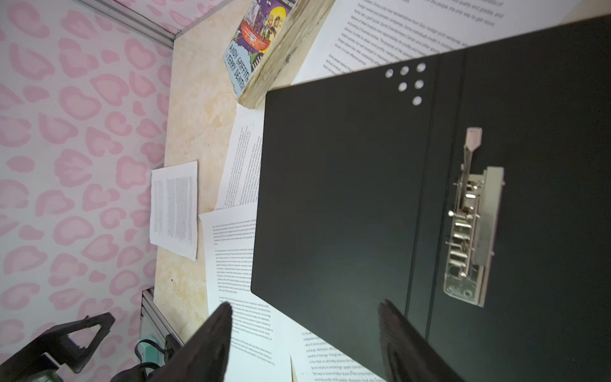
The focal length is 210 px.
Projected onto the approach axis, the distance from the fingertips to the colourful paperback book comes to 332 mm.
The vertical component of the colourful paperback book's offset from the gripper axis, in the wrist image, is 159 mm up.
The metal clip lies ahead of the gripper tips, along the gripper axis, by 80 mm.
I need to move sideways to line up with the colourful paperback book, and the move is 54 mm left.
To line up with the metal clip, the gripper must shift right.
